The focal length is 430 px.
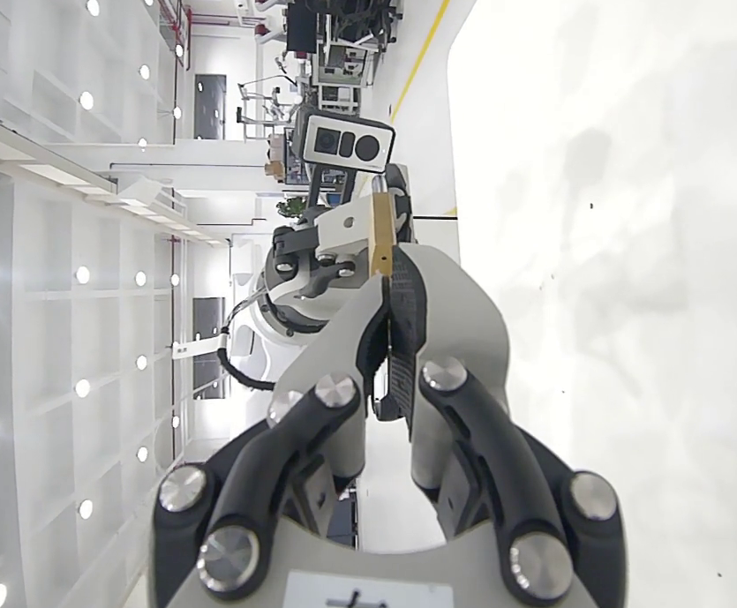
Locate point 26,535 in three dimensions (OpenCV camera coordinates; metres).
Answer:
(-3.122, 2.129, 3.794)

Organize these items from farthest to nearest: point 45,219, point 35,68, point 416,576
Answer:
point 45,219
point 35,68
point 416,576

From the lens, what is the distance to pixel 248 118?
241.70 inches

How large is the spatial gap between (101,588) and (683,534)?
251.20 inches

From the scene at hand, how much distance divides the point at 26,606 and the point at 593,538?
5.498 meters

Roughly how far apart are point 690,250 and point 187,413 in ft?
23.367

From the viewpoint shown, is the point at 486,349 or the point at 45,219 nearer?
the point at 486,349

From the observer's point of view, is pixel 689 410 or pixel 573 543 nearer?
pixel 573 543

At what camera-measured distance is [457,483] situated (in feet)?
0.278

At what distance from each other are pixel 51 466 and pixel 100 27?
463.4 centimetres

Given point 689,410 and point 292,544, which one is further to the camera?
point 689,410

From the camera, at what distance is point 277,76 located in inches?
239.17

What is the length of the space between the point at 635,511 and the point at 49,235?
5.162 m

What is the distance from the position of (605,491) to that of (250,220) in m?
6.786

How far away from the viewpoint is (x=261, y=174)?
5.077 metres

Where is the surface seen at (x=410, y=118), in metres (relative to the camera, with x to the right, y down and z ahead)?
(0.433, -1.688, 3.695)

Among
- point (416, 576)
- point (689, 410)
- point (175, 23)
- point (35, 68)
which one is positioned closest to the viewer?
point (416, 576)

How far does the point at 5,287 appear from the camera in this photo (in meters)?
3.516

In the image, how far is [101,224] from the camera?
4.978 metres

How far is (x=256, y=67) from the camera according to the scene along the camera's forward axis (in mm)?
6037

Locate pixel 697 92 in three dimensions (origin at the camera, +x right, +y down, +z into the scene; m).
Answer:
(0.179, -0.114, 0.209)

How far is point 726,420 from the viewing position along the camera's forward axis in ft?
0.704

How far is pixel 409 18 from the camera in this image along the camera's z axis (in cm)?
358.6
